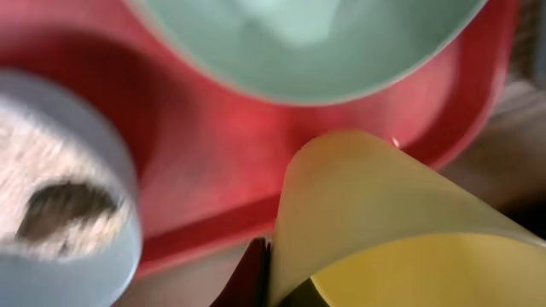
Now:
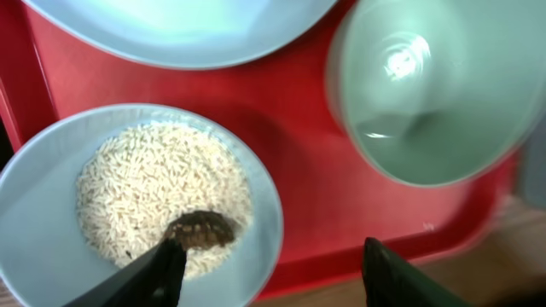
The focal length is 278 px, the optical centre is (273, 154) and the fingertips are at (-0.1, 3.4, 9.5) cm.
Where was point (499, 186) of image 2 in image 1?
[500, 71]
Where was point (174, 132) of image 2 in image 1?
out of view
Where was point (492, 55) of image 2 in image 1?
out of view
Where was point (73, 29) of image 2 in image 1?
out of view
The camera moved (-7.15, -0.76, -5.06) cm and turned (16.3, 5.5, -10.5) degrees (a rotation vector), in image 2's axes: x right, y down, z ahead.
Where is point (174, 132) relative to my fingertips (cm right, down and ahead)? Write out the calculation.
Match in image 1: out of view, so can't triangulate
Estimated depth ≈ 15.0 cm
Right of the camera = (x - centre x) * depth / focal length = (174 - 273) * 15.0 / 278 = -5.3 cm
Down from the camera = (y - centre y) * depth / focal length = (132 - 154) * 15.0 / 278 = -1.2 cm
From the fingertips = (right, down, depth) - fingertips = (-5.3, -1.2, 15.0) - (-0.1, 3.4, 9.5) = (-5.2, -4.6, 5.5) cm
Between the fingers? no
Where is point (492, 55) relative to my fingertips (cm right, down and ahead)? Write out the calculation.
Match in image 1: out of view, so can't triangulate
Estimated depth ≈ 15.5 cm
Right of the camera ≈ 12.4 cm
Down from the camera ≈ -5.6 cm
From the fingertips = (right, down, depth) - fingertips = (12.4, -5.6, 15.5) - (-0.1, 3.4, 9.5) = (12.5, -9.0, 6.0) cm
Between the fingers? no
